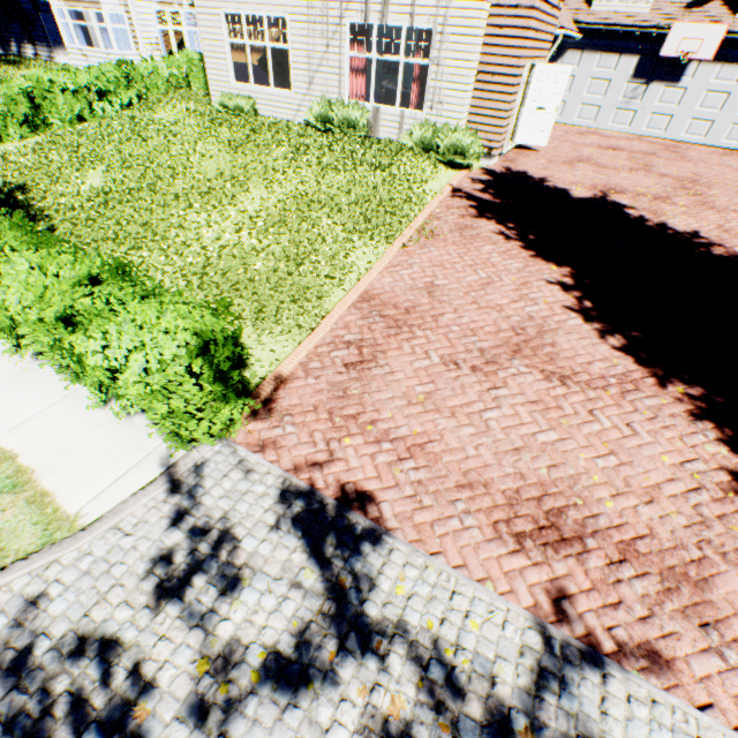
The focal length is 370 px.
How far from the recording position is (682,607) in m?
3.66

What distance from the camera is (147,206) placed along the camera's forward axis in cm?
914

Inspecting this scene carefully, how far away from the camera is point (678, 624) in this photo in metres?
3.56

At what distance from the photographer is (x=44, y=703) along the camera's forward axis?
2893 millimetres

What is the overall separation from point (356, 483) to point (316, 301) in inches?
146

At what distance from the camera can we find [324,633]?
3.34m

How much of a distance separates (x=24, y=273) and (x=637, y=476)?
7.68 meters

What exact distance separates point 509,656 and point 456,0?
13568mm

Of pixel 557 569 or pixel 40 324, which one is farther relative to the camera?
pixel 40 324

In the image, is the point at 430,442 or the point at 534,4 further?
the point at 534,4

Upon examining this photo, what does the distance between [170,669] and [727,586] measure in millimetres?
5379

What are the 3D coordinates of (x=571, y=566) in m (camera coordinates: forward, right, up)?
(3.90, 2.14, -2.09)

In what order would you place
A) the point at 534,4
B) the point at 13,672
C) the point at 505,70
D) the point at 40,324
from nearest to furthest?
the point at 13,672
the point at 40,324
the point at 534,4
the point at 505,70

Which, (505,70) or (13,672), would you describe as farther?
(505,70)

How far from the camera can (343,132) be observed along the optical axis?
1138 centimetres

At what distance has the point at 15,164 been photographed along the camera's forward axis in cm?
1091

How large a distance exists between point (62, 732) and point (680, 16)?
963 inches

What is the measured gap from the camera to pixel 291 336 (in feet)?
20.9

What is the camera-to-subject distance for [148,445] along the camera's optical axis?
4621 mm

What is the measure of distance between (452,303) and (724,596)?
5122mm

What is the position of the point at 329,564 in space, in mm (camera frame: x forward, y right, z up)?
(3793, -409, -2009)

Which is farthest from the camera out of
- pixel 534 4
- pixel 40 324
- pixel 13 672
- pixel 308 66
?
pixel 308 66

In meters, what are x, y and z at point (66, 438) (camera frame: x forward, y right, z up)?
(4.61, -3.78, -0.87)
